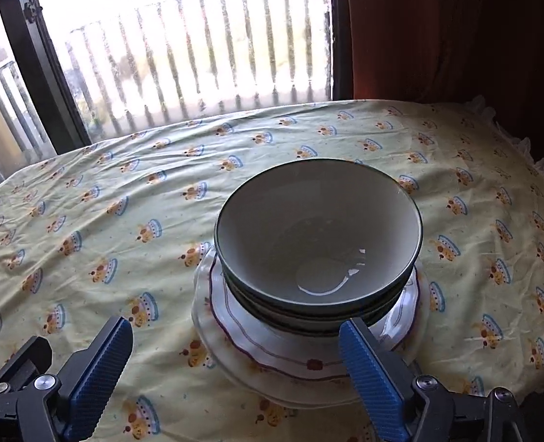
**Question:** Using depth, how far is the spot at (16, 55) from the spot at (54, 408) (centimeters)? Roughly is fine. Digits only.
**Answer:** 81

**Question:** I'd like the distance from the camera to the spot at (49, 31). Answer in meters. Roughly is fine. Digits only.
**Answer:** 0.48

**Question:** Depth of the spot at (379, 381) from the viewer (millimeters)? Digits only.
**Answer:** 79

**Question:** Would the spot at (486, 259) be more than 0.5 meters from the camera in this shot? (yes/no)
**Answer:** No

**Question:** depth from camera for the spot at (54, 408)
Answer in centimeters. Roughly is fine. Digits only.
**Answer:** 5

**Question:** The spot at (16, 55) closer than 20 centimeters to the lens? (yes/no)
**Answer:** No

